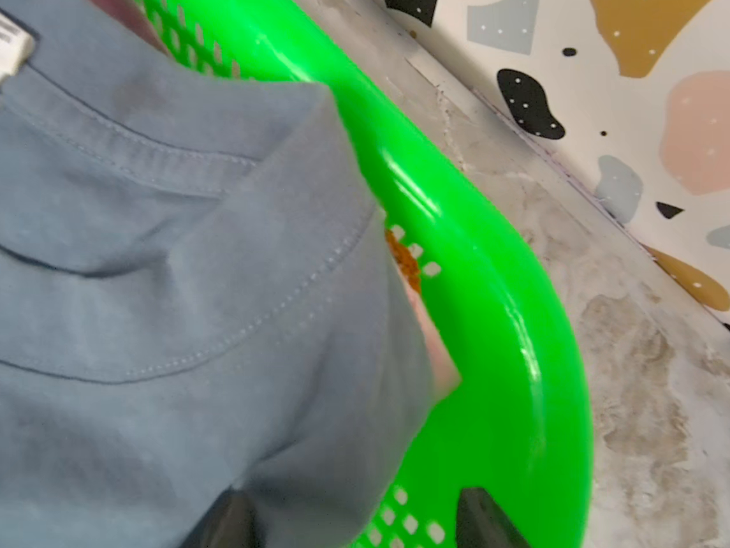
Quick one: fingertip distance to the grey t-shirt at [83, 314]?
(A) 4.1 centimetres
(B) 7.8 centimetres
(C) 14.9 centimetres
Answer: B
How much lateral travel brings the tool tip in line with the green basket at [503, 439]?
(A) 4.0 centimetres right
(B) 4.0 centimetres left
Answer: A
Estimate how much forward motion is left before the fingertips draw level with the green basket.
(A) 4.1 centimetres
(B) 7.1 centimetres
(C) 2.4 centimetres
Answer: C
